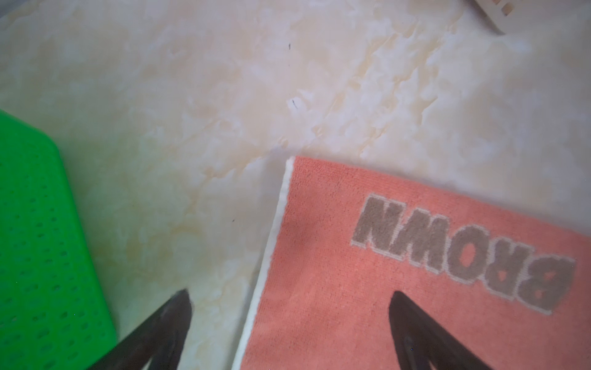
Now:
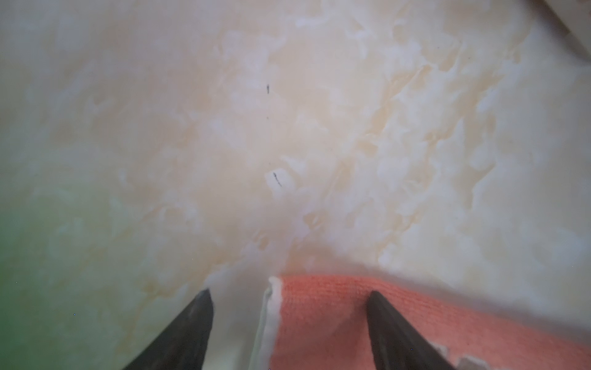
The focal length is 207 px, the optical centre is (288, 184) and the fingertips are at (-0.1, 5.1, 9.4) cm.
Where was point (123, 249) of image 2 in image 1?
[191, 147]
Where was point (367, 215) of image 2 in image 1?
[353, 127]
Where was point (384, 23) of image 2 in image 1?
[367, 6]
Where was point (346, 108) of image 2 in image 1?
[341, 60]
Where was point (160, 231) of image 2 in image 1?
[215, 136]
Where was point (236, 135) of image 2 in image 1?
[268, 75]
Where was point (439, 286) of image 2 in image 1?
[398, 172]
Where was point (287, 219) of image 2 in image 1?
[300, 129]
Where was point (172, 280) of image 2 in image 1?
[223, 167]
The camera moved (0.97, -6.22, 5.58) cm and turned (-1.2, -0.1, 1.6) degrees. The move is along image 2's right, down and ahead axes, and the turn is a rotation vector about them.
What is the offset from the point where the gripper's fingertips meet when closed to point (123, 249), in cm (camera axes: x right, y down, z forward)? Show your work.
Match in image 1: (191, 147)
Lens distortion: small
With the camera's turn undone = (191, 147) rotated by (1.2, 0.1, -1.6) degrees = (190, 145)
Parallax in y = 145 − 249 = -104 px
Pixels from centre = 145 − 184 = -39 px
Depth = (focal length × move down − pixels from centre × move ahead) ÷ parallax = (207 × (-6.22) − (-39) × 5.58) ÷ (-104) = (-1287.54 − (-217.62)) ÷ (-104) = -1069.92 ÷ (-104) = 10.3 cm
Right of the camera ≈ -8.2 cm
Down from the camera ≈ 3.0 cm
From the fingertips = (right, down, depth) − fingertips = (-8.2, 3.0, 10.3) − (-0.1, 5.1, 9.4) = (-8.1, -2.1, 0.9) cm
Would closing now pinch that exact spot? no
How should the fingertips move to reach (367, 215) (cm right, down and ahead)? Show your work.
Match in image 1: (353, 127)
Lens distortion: small, but non-square pixels can throw off triangulation
Estimated depth ≈ 10.8 cm
Right of the camera = (x − centre x) × depth ÷ focal length = (367 − 288) × 10.8 ÷ 207 = 4.1 cm
Down from the camera = (y − centre y) × depth ÷ focal length = (215 − 184) × 10.8 ÷ 207 = 1.6 cm
From the fingertips = (right, down, depth) − fingertips = (4.1, 1.6, 10.8) − (-0.1, 5.1, 9.4) = (4.2, -3.5, 1.4) cm
Would closing now pinch that exact spot? no
